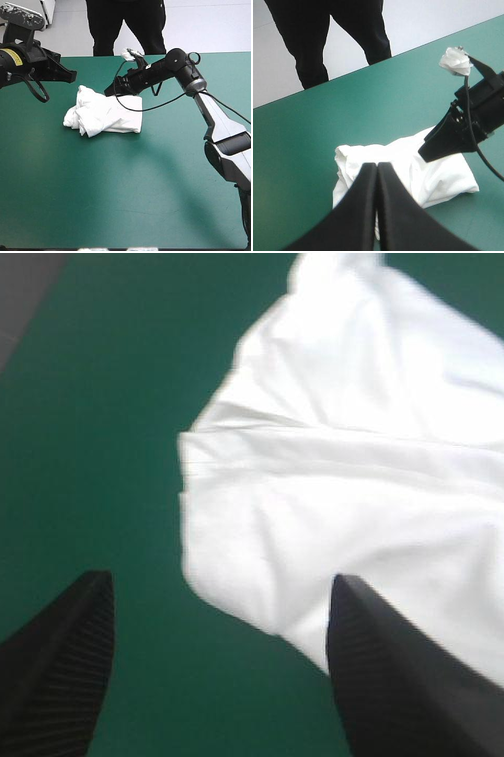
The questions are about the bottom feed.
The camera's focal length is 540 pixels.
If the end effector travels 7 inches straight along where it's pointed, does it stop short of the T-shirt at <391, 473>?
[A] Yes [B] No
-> [B] No
